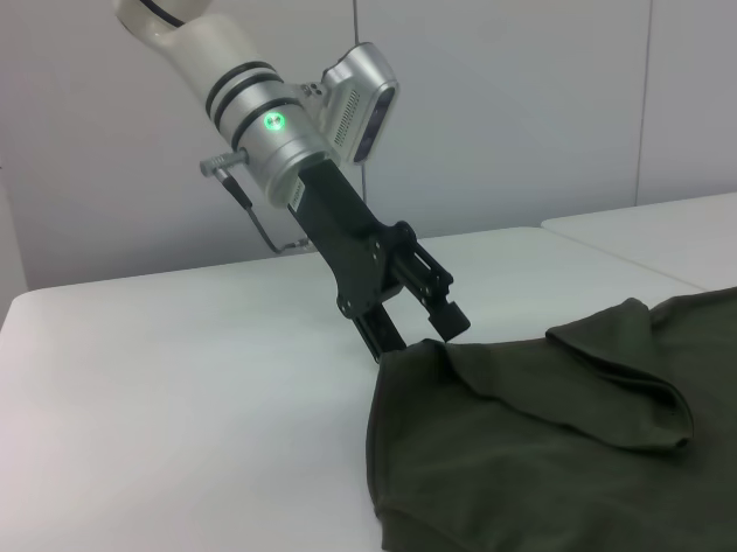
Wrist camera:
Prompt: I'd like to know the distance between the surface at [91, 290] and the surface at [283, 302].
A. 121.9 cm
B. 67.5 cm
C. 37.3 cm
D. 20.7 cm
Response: D.

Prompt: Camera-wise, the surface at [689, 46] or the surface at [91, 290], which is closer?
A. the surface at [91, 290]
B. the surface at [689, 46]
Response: A.

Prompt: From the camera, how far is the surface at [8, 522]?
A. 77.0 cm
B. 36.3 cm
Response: B.

